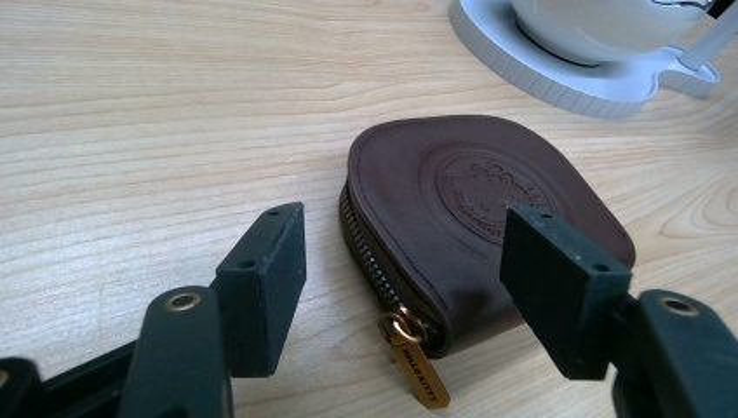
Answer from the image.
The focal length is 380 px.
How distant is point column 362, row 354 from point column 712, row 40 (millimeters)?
396 mm.

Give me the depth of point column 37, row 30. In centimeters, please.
16.4 cm.

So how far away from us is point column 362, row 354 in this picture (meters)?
0.122 m.

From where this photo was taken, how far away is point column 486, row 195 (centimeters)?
13.8 cm.

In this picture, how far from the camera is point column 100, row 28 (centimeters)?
17.6 cm.

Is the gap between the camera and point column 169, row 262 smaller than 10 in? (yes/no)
Yes.

